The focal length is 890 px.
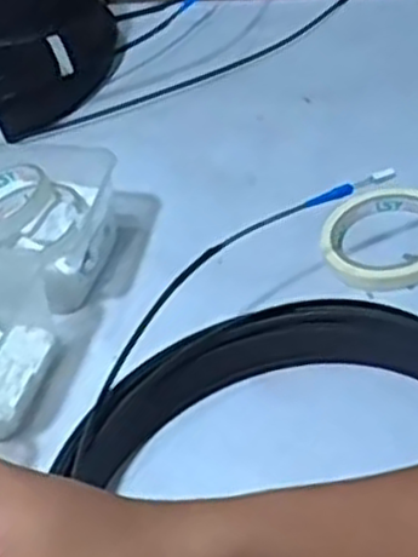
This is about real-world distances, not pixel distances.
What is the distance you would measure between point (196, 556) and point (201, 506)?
0.083ft

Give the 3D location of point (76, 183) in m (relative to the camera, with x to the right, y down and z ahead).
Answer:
(-0.100, -0.073, 0.704)

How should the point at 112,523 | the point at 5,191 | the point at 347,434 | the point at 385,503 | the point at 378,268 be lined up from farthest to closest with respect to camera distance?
1. the point at 5,191
2. the point at 378,268
3. the point at 347,434
4. the point at 385,503
5. the point at 112,523

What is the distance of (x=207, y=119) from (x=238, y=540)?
0.537m

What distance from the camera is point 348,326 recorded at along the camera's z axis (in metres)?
0.538

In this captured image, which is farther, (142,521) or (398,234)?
(398,234)

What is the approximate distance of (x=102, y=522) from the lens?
1.013 ft

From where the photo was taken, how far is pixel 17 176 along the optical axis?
2.312 feet

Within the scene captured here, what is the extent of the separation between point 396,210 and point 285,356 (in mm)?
161

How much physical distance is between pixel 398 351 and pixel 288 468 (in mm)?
97

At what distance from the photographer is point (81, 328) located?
650 millimetres

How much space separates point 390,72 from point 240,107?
13.8cm

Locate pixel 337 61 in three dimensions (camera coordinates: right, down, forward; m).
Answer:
(0.119, -0.200, 0.816)

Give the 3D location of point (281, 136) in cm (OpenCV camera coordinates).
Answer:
(6.3, -12.2, 76.2)

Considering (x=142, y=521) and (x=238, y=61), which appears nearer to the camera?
(x=142, y=521)

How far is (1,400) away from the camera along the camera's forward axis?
587mm

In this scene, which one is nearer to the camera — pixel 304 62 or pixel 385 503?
pixel 385 503

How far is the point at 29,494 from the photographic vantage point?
31.1 centimetres

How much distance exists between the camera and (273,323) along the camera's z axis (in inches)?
21.99

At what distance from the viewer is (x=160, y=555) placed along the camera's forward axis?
0.994ft

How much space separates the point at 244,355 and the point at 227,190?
196 millimetres

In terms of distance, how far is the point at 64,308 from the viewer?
669mm

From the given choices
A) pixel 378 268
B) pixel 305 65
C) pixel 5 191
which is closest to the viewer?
pixel 378 268
